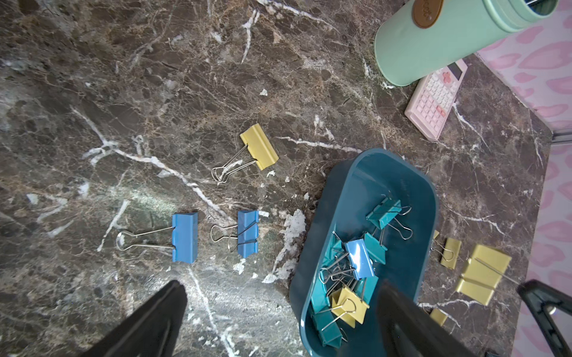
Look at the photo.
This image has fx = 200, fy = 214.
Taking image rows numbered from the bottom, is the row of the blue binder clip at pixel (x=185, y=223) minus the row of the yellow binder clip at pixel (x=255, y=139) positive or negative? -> negative
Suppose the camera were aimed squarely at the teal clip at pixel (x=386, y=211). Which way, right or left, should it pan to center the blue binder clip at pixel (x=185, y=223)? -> left
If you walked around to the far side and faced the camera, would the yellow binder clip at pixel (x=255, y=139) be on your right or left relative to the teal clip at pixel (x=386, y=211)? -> right
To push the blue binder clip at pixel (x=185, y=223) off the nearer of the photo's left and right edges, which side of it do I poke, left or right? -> right
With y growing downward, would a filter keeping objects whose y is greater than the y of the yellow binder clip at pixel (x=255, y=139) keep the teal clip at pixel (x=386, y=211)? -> yes
